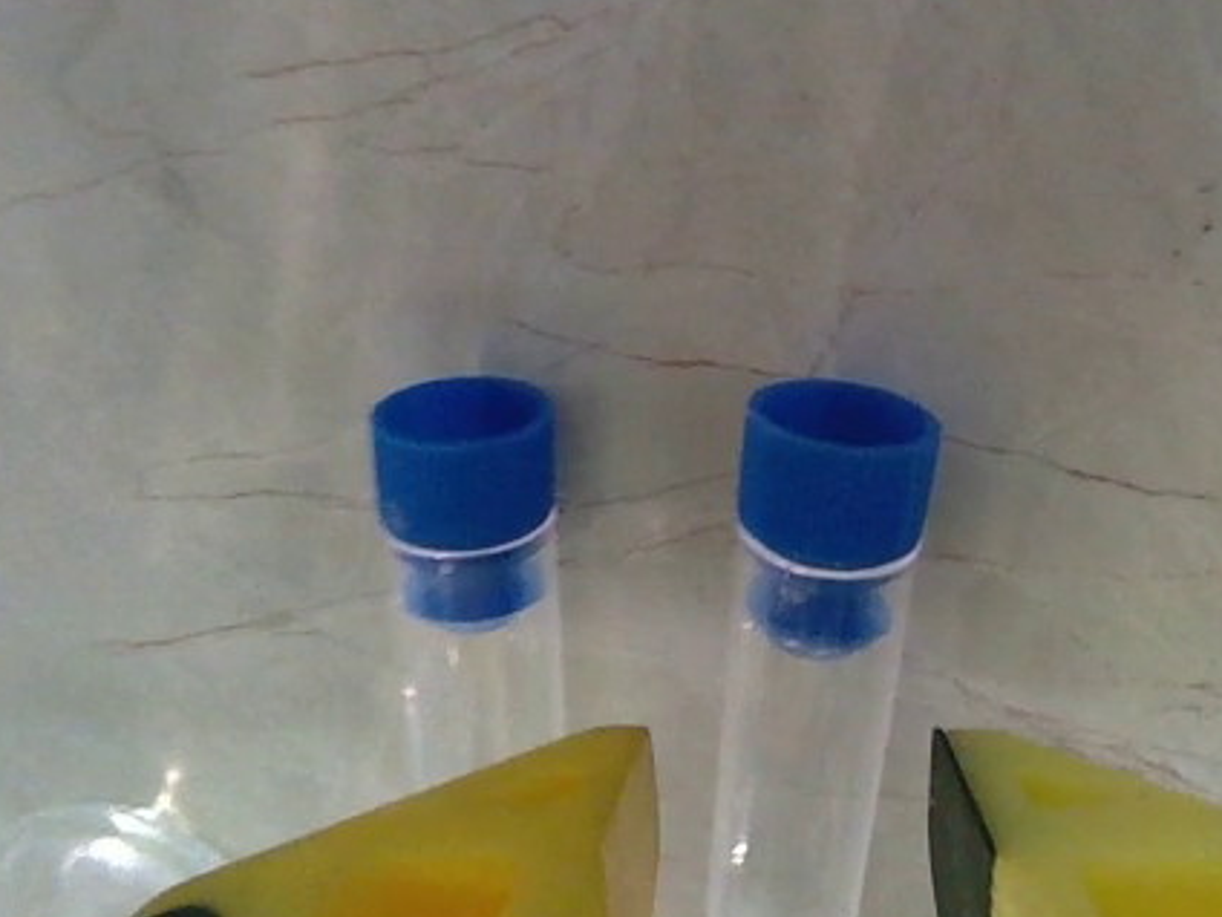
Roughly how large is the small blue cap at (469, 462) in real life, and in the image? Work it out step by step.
True size ~ 1.5 cm
Edges: (376, 462), (554, 462)
Size in pixels = 554 - 376 = 178 px
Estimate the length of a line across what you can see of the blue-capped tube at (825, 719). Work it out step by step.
True size ~ 1.6 cm
Edges: (725, 707), (888, 728)
Size in pixels = sqrt((888 - 725)**2 + (728 - 707)**2) = 164 px
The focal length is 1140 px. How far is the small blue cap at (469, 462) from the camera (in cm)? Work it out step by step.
Depth = focal length * true size / size in pixels = 1140 * 1.5 / 178 = 9.6 cm
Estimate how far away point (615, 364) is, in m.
0.101
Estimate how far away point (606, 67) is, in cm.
9.2
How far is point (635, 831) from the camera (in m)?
0.084
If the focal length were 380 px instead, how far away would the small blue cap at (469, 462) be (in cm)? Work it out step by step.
Depth = focal length * true size / size in pixels = 380 * 1.5 / 178 = 3.2 cm
